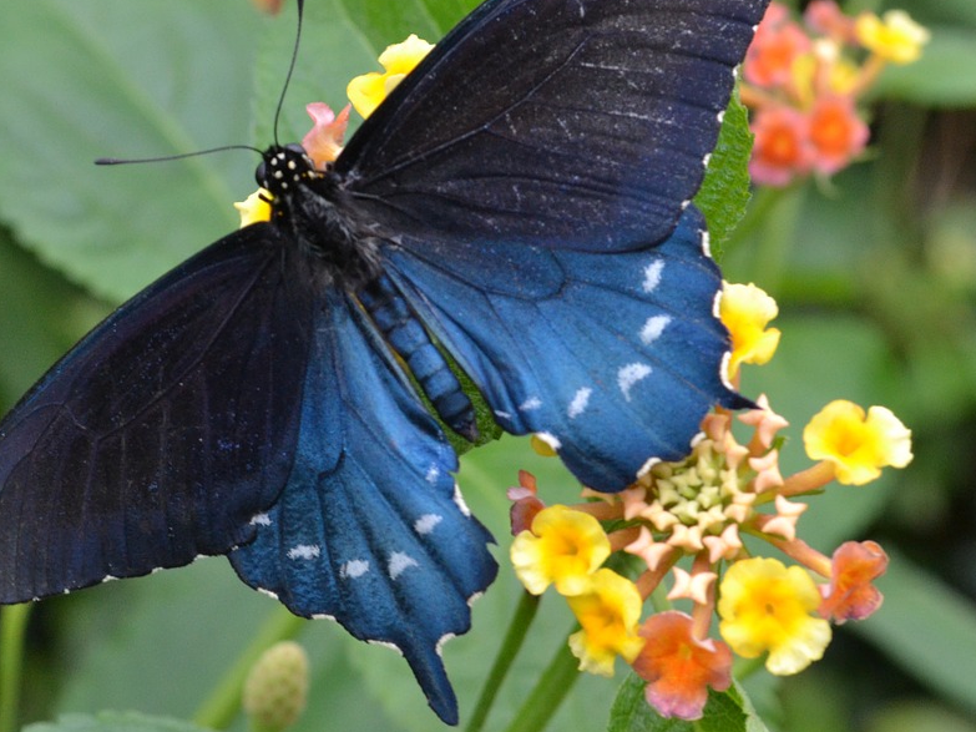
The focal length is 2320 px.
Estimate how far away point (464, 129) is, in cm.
20.0
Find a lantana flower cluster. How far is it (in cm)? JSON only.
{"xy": [712, 543], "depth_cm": 17.9}
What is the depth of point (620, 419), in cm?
18.2
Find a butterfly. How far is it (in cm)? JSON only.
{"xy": [408, 292], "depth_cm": 20.6}
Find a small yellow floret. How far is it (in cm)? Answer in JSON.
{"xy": [772, 615], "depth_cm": 17.7}
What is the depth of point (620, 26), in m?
0.191
